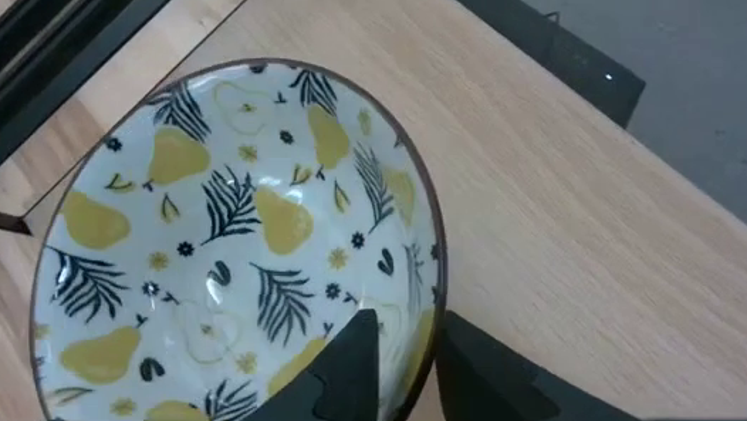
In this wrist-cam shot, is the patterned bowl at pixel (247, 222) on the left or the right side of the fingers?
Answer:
Should be left.
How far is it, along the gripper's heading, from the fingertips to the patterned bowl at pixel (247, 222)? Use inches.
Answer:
2.1 inches.
